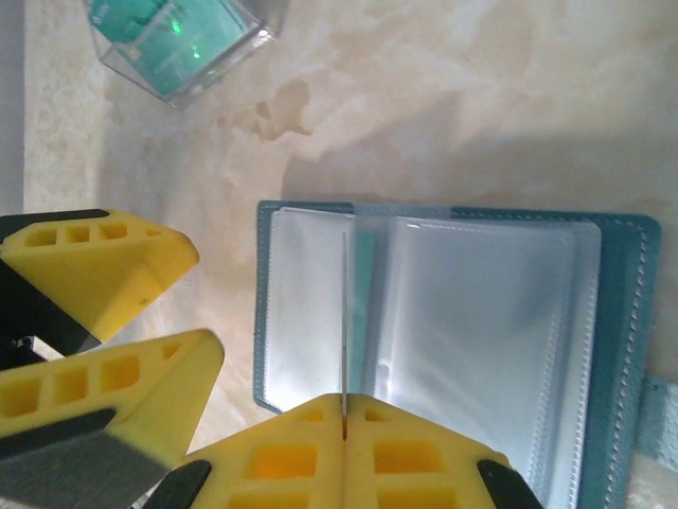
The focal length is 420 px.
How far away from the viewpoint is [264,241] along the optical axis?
0.664 feet

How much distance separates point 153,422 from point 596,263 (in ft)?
0.413

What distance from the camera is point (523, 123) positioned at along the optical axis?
12.9 centimetres

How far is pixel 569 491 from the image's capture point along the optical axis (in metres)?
0.115

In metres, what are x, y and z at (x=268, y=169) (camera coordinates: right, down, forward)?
(-0.036, -0.045, 0.211)

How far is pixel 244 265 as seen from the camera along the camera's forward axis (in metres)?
0.227

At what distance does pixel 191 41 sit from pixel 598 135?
0.199 metres

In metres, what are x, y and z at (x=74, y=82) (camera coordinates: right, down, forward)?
(-0.258, -0.172, 0.402)

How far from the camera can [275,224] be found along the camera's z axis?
194mm

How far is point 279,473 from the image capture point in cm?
7.2

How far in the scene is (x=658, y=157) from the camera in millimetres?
107

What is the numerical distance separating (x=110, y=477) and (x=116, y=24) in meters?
0.228

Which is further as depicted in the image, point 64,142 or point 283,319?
point 64,142

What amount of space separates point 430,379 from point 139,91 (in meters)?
0.294

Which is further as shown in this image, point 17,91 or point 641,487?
point 17,91

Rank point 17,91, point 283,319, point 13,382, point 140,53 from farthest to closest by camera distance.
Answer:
point 17,91 > point 140,53 > point 283,319 > point 13,382

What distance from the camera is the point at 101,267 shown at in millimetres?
156
